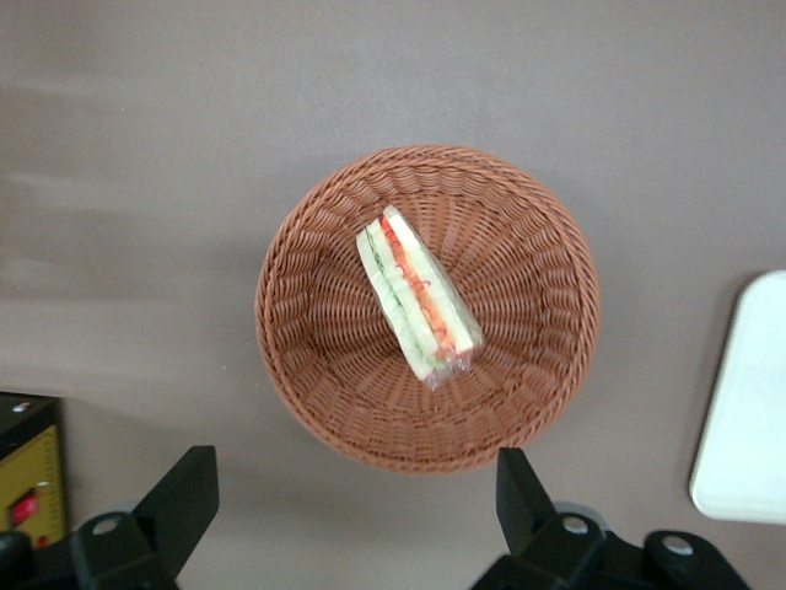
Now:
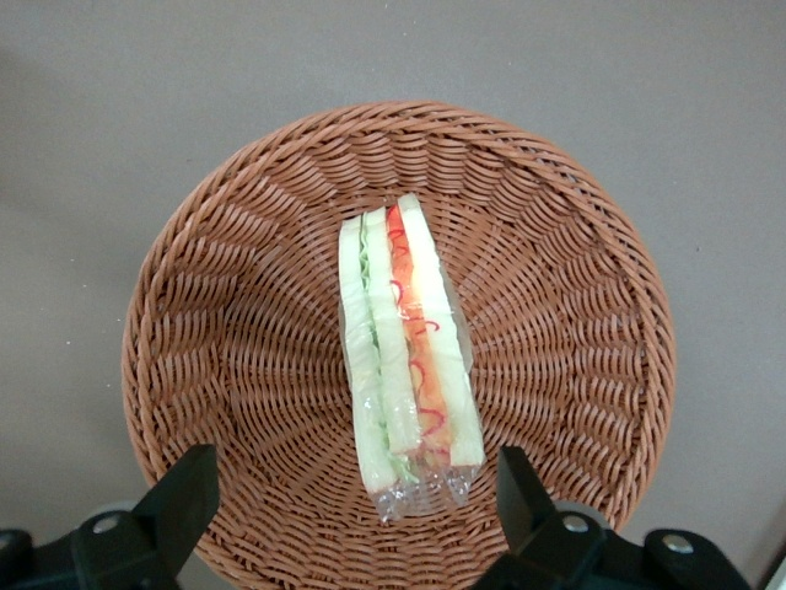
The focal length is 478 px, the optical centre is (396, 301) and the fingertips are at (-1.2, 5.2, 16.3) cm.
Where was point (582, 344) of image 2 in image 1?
[534, 252]
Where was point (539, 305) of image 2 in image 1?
[498, 237]
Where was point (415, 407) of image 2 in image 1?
[430, 330]
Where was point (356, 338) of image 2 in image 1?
[388, 305]
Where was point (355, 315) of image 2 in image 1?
[383, 292]
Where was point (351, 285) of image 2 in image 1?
[375, 275]
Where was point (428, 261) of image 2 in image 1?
[412, 245]
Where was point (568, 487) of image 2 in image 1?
[555, 345]
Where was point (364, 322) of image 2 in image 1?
[389, 294]
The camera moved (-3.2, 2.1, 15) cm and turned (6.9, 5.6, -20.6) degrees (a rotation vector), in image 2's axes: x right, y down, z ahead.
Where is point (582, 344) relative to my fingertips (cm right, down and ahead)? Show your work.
Same point in image 1: (534, 252)
Lens distortion: small
Corrected for the turn = (534, 252) rotated by (-6.9, -5.6, 20.6) degrees = (484, 351)
Disparity in x = 484 - 582 = -98 px
Pixels from centre = 484 - 396 = 88 px
Depth = (focal length * move right - pixels from centre * move ahead) / disparity = (478 * (-3.2) - 88 * 15) / (-98) = (-1529.6 - 1320) / (-98) = -2849.6 / (-98) = 29.1 cm
Right of the camera = (x - centre x) * depth / focal length = (582 - 396) * 29.1 / 478 = 11.3 cm
Down from the camera = (y - centre y) * depth / focal length = (344 - 301) * 29.1 / 478 = 2.6 cm
Offset = (right, down, depth) - fingertips = (11.3, 2.6, 29.1) - (-1.2, 5.2, 16.3) = (12.5, -2.6, 12.8) cm
Between the fingers? no
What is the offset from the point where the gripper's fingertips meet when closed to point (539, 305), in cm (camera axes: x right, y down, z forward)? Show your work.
Same point in image 1: (498, 237)
Lens distortion: small
Corrected for the turn = (498, 237) rotated by (-6.9, -5.6, 20.6) degrees = (456, 325)
Disparity in x = 456 - 539 = -83 px
Pixels from centre = 456 - 396 = 60 px
Depth = (focal length * move right - pixels from centre * move ahead) / disparity = (478 * (-3.2) - 60 * 15) / (-83) = (-1529.6 - 900) / (-83) = -2429.6 / (-83) = 29.3 cm
Right of the camera = (x - centre x) * depth / focal length = (539 - 396) * 29.3 / 478 = 8.8 cm
Down from the camera = (y - centre y) * depth / focal length = (305 - 301) * 29.3 / 478 = 0.2 cm
Offset = (right, down, depth) - fingertips = (8.8, 0.2, 29.3) - (-1.2, 5.2, 16.3) = (10.0, -5.0, 13.0) cm
Between the fingers? no
